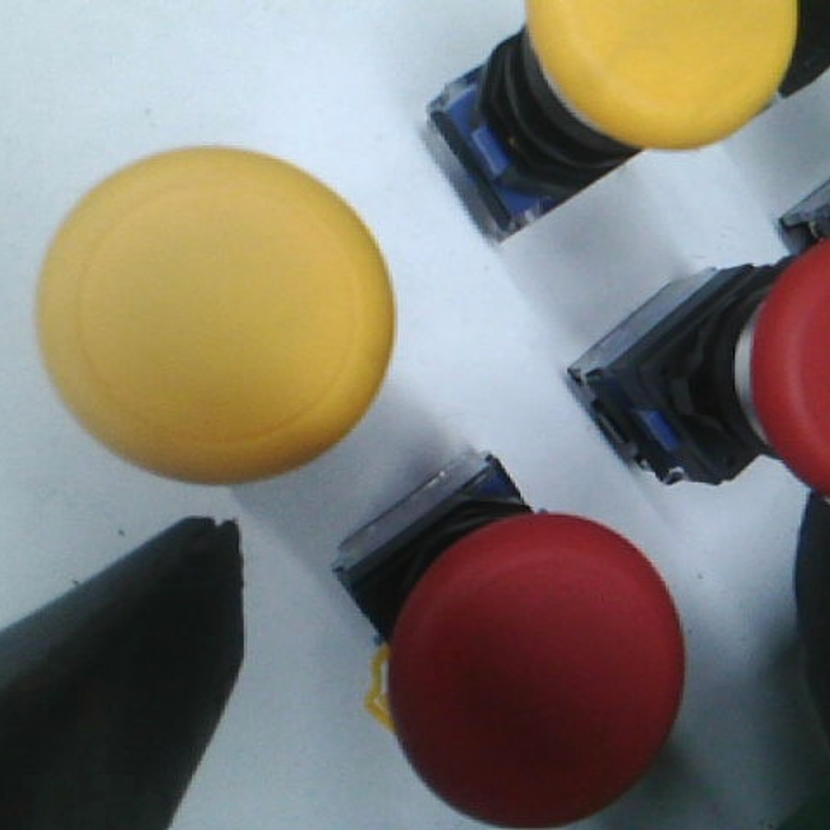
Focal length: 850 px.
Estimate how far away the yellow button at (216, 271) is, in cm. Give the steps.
Real size: about 3.7 cm
Edges: (216, 149), (216, 481)
Apparent size = 481 - 149 = 332 px
Depth = focal length * real size / apparent size = 850 * 3.7 / 332 = 9.5 cm
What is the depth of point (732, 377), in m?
0.13
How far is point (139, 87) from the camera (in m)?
0.16
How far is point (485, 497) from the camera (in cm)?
15.5
